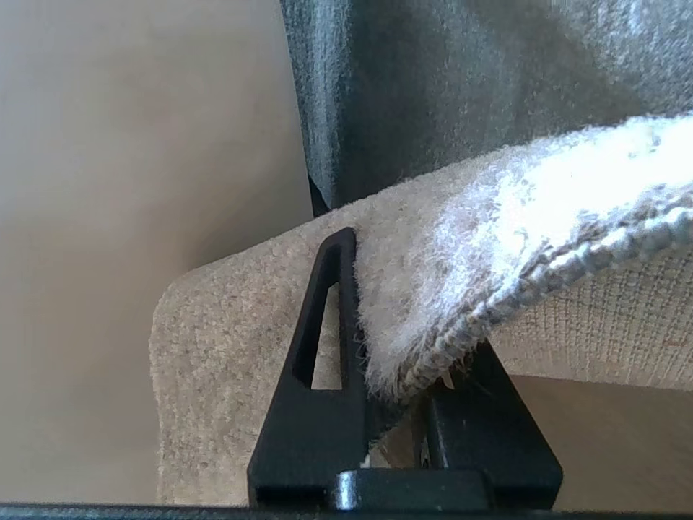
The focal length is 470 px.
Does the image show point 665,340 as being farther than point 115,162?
No

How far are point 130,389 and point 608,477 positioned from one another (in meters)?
0.35

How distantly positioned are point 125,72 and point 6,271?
0.10 meters

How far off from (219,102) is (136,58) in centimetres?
3.7

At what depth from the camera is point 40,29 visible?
0.484 feet

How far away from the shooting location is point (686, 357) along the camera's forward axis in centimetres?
12.5

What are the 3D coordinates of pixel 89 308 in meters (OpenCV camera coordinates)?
(-0.123, 0.023, 0.219)

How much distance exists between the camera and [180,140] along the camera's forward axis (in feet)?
0.64

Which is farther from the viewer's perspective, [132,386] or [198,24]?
[132,386]

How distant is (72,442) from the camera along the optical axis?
264mm

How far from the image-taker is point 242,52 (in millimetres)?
191

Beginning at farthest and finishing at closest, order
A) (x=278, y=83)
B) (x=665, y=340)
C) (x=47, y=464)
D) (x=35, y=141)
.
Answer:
1. (x=47, y=464)
2. (x=278, y=83)
3. (x=35, y=141)
4. (x=665, y=340)

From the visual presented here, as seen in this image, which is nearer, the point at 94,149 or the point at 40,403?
the point at 94,149

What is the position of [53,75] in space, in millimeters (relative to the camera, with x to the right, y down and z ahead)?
(-100, -63, 157)

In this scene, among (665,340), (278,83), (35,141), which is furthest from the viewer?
(278,83)

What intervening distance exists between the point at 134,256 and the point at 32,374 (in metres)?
0.08

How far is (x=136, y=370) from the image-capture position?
26.1cm

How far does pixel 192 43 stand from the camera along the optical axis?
0.18m

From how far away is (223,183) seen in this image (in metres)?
0.22

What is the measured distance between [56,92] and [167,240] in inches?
3.15

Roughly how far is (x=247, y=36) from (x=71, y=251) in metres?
0.12

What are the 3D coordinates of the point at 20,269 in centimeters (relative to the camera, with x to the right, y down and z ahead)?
(-13.5, 0.4, 18.9)

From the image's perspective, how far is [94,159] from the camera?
0.18 metres
